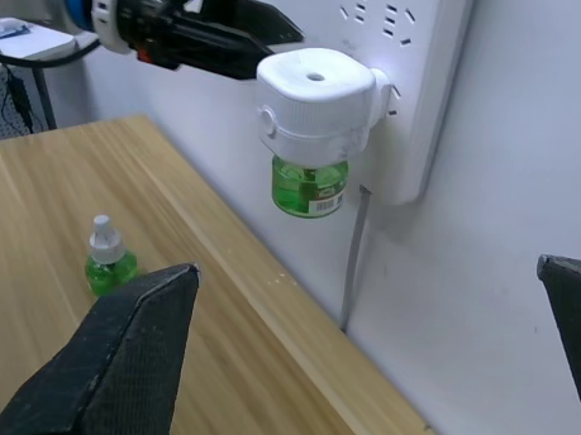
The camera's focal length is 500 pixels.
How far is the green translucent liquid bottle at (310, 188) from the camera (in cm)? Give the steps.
True size ≈ 3.9 cm
Endpoints: (273, 185), (342, 191)
Size in pixels = √((342 - 273)² + (191 - 185)²) = 69 px
Depth = focal length · true size / size in pixels = 500 · 3.9 / 69 = 28.3 cm
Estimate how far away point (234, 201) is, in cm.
63.8
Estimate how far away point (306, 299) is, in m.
0.508
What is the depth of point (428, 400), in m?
0.452
